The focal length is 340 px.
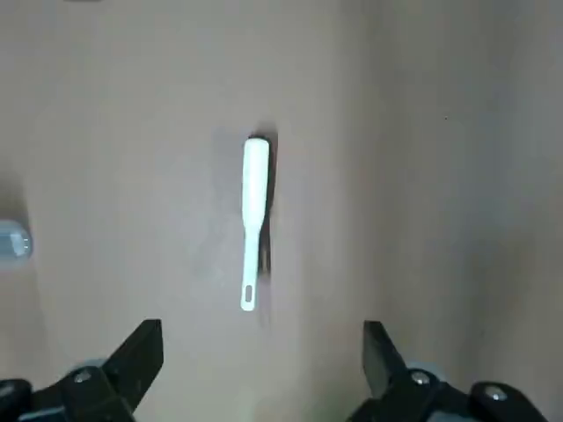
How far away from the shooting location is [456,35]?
0.544 m

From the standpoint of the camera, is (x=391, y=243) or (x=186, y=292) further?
(x=186, y=292)

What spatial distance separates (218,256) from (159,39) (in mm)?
388

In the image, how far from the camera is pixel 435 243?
60.2 cm

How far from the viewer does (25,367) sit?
69.1 centimetres

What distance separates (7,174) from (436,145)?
77.1cm

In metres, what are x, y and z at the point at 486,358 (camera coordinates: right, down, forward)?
(0.381, 0.267, 0.632)

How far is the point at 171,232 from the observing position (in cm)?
62.8

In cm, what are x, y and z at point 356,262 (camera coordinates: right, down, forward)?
(13.3, 8.4, 61.6)

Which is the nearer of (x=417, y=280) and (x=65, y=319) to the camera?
(x=417, y=280)

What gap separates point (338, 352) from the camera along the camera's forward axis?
649 millimetres

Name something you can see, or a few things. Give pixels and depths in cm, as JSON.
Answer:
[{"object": "brush", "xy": [254, 212], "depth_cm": 56.5}]

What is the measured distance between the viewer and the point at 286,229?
0.613 meters

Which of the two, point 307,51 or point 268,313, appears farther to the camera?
point 268,313

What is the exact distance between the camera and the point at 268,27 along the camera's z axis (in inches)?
21.95

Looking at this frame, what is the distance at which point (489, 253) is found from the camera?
0.600 meters

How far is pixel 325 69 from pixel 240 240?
329 mm

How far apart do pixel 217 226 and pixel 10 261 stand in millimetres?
414
